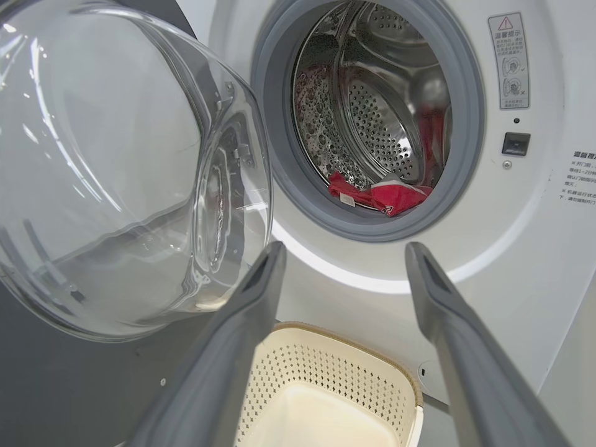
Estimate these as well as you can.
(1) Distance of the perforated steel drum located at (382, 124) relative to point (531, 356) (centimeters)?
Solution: 56.8
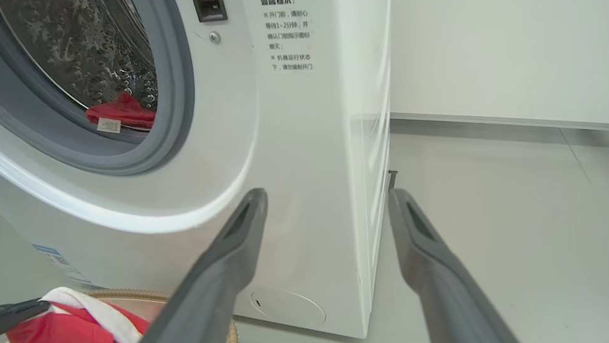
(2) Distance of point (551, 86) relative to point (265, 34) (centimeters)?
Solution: 73.9
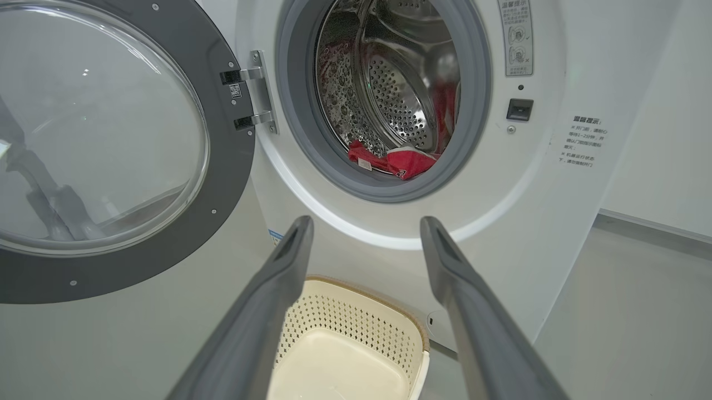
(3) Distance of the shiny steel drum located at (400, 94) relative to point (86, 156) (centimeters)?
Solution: 63.5
